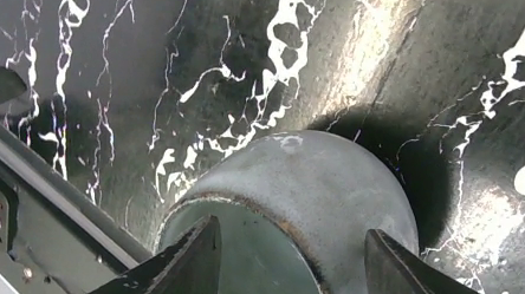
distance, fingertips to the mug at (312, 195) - 0.6 in
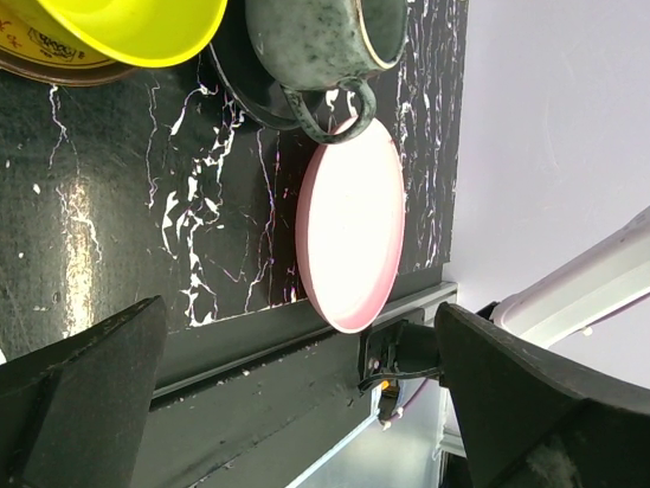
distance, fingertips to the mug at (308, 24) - 7.2 in
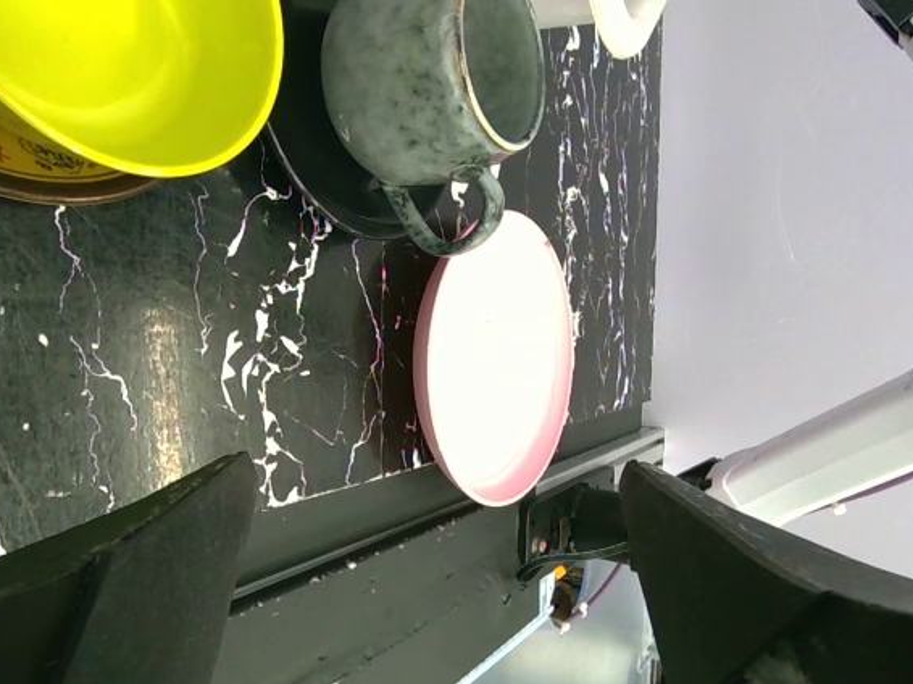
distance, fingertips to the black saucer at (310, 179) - 7.5 in
